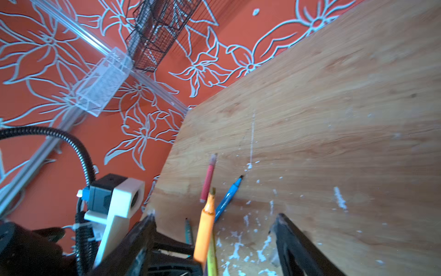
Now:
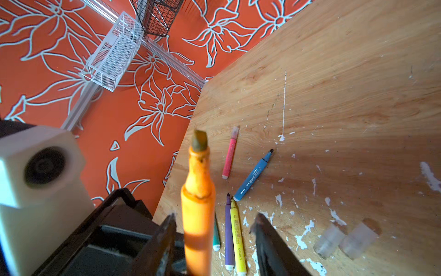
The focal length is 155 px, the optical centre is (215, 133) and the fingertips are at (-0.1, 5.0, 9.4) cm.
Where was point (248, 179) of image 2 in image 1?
[222, 202]
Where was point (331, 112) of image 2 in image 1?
[284, 146]
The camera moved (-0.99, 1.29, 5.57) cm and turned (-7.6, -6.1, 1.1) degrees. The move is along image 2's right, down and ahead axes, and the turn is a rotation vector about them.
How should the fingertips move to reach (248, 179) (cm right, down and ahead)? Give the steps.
Match in image 1: (222, 202)
Lens distortion: small
Corrected for the turn = (222, 202) rotated by (7.6, 6.1, -1.1) degrees = (239, 179)
Shift in x = 239 - 248 = -9 px, too small to triangulate
Depth by eye ≈ 31.0 cm
Right of the camera ≈ 6.6 cm
Down from the camera ≈ 8.7 cm
From the fingertips = (right, down, depth) - fingertips = (6.6, 8.7, 31.0) - (-0.1, 5.0, 9.4) = (6.7, 3.7, 21.6) cm
Is that point where the fingertips would close? no
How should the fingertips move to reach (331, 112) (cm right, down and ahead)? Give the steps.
Match in image 1: (284, 146)
Lens distortion: small
Corrected for the turn = (284, 146) rotated by (7.6, 6.1, -1.1) degrees = (305, 124)
Shift in x = 305 - 331 = -26 px
Pixels from centre = 305 - 215 = 90 px
Depth = (focal length * move right - pixels from centre * move ahead) / shift = (155 * (-0.99) - 90 * 5.57) / (-26) = (-153.45 - 501.3) / (-26) = -654.75 / (-26) = 25.2 cm
Right of the camera ≈ 19.0 cm
Down from the camera ≈ -3.3 cm
From the fingertips = (right, down, depth) - fingertips = (19.0, -3.3, 25.2) - (-0.1, 5.0, 9.4) = (19.1, -8.3, 15.8) cm
Is that point where the fingertips would close? no
